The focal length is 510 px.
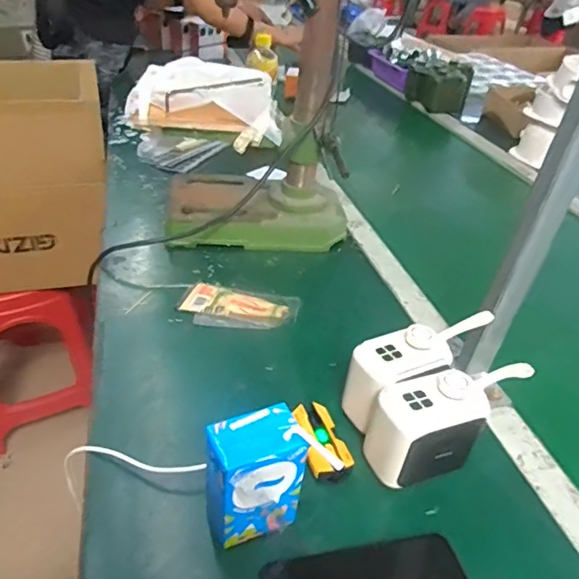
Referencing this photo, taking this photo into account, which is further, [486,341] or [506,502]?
[486,341]

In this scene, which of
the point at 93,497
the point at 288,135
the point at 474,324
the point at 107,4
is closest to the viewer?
the point at 93,497

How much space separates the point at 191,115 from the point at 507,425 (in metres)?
0.53

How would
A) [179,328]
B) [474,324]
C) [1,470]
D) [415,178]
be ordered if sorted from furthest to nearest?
[1,470]
[415,178]
[179,328]
[474,324]

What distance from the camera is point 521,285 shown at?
1.701 ft

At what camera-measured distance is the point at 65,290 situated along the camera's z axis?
1.28 m

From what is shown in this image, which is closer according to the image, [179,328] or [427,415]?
[427,415]

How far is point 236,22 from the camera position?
149.0 cm

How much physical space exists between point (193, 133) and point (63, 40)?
1172mm

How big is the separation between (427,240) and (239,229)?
0.35 metres

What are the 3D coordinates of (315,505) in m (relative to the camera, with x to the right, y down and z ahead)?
(0.022, 0.186, 0.438)

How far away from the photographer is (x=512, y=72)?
188.8 cm

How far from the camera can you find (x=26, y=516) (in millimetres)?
1184

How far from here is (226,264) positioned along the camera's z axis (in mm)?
748

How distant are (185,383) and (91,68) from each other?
3.172ft

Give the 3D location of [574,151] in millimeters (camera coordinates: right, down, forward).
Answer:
(229, -111, 441)

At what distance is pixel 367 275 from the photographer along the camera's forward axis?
2.492ft

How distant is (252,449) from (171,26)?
1758mm

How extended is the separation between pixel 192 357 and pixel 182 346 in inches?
0.85

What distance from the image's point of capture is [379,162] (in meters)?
1.15

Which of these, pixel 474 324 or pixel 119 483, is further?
pixel 474 324

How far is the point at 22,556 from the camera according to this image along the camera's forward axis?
3.808ft

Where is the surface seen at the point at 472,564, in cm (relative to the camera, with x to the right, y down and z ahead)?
(14.4, 21.7, 40.8)
